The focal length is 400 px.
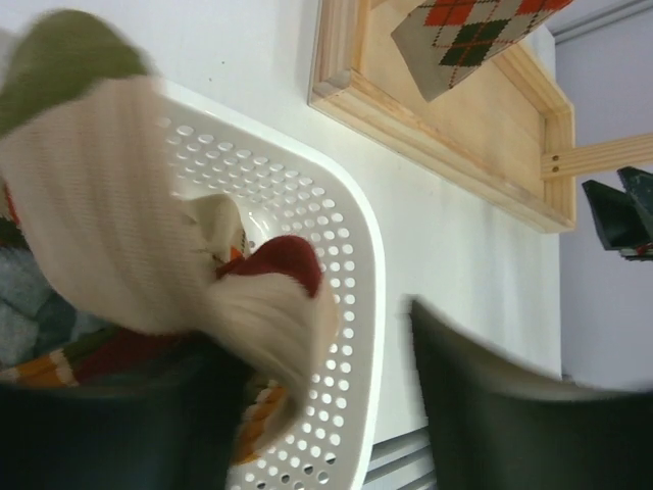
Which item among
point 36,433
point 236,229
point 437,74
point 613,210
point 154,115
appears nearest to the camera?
point 36,433

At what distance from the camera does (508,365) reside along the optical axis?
3.20 inches

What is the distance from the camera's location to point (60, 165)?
9.2 centimetres

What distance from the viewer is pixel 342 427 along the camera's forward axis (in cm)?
26.3

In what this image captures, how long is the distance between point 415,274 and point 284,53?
0.855ft

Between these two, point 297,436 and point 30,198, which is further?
point 297,436

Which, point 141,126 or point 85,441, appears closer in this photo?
point 85,441

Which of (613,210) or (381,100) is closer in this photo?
(381,100)

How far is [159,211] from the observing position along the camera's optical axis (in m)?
0.094

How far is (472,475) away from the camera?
63 mm

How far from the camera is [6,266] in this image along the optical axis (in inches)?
7.01

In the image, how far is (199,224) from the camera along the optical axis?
0.256 m

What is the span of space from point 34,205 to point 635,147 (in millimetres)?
776

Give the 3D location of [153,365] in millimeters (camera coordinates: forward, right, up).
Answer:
(81, -36, -24)

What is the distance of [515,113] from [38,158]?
706 millimetres

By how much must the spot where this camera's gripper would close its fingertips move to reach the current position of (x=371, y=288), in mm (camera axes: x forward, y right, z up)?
(119, 28, -9)

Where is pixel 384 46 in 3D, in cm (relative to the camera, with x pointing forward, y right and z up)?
(42.0, 5.5, 21.2)

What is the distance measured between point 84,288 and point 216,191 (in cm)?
17.2

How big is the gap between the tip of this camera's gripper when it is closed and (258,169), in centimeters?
11.6

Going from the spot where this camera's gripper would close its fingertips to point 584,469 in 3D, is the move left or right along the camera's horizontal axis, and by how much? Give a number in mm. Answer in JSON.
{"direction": "right", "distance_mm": 27}

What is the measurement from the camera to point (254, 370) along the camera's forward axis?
102 mm

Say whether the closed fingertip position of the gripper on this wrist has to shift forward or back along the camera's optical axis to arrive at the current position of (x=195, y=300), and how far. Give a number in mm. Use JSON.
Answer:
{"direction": "back", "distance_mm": 54}

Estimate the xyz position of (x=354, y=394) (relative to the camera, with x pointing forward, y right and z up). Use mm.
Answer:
(265, 15, -98)

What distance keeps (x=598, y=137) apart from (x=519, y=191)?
0.422m

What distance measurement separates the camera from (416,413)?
0.304ft

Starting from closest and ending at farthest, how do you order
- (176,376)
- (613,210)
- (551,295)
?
(176,376), (613,210), (551,295)
